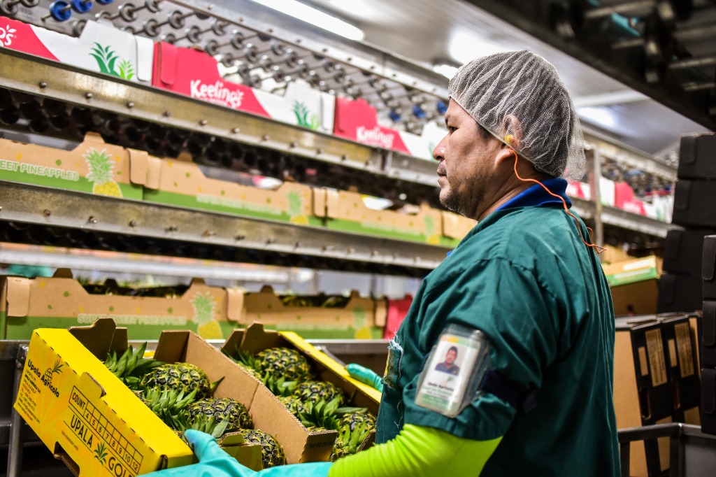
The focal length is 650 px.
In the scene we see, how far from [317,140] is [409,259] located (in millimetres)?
858

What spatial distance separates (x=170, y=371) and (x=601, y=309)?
48.3 inches

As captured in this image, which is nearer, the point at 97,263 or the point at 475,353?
the point at 475,353

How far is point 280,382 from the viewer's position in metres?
2.15

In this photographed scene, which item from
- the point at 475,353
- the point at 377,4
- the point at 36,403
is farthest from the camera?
the point at 377,4

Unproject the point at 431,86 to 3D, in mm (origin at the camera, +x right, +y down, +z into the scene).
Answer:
(448, -923, 3943)

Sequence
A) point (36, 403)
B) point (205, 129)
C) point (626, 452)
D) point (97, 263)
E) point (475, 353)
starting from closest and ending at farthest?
point (475, 353)
point (36, 403)
point (626, 452)
point (205, 129)
point (97, 263)

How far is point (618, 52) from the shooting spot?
3.76ft

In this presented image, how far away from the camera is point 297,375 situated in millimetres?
2240

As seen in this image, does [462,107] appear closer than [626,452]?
Yes

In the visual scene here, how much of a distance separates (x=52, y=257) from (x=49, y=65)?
513 cm

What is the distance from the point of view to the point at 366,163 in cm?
342

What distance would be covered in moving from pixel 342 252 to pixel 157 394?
5.09ft

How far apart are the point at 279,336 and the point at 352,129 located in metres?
1.35

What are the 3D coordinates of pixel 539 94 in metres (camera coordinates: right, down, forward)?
(0.41, -0.33, 1.49)

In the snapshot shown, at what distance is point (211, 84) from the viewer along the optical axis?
9.31 feet

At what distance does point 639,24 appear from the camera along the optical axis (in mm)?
1106

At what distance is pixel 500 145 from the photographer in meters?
1.48

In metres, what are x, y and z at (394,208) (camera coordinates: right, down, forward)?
(0.22, -0.18, 3.93)

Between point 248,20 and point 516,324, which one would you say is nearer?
point 516,324

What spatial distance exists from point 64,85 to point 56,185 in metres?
0.37

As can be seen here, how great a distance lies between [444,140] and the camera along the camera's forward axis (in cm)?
155

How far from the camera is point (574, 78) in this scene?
732 cm
